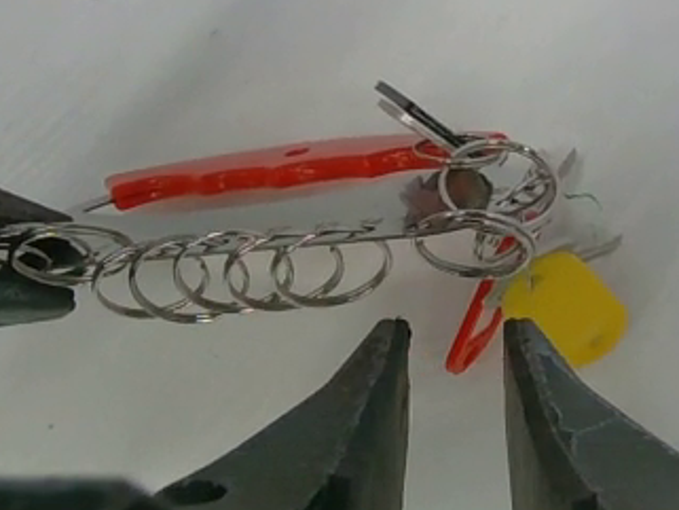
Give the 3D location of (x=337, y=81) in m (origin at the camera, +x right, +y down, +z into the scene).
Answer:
(0.000, -0.052, 0.249)

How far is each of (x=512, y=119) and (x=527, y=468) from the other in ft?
0.48

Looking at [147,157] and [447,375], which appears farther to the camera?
[147,157]

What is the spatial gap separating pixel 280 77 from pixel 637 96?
0.11 metres

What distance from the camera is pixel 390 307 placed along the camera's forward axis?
227 millimetres

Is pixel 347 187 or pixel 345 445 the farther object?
pixel 347 187

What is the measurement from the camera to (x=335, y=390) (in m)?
0.11

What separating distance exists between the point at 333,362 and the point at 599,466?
0.15 meters

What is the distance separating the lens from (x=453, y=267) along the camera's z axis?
0.22 metres

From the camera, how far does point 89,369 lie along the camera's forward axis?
0.24 m

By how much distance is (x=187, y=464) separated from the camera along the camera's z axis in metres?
0.23

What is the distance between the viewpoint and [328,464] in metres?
0.08

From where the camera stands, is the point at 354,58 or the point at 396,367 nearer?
the point at 396,367

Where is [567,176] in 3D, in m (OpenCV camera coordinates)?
(0.064, -0.022, 0.226)

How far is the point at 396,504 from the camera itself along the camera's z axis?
0.408 ft

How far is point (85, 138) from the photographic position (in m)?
0.26

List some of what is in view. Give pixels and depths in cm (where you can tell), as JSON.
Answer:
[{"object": "curved red strap", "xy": [267, 170], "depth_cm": 22.1}, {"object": "keyring", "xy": [472, 242]}, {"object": "yellow-headed key", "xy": [565, 305], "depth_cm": 18.8}]

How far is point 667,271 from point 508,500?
73mm
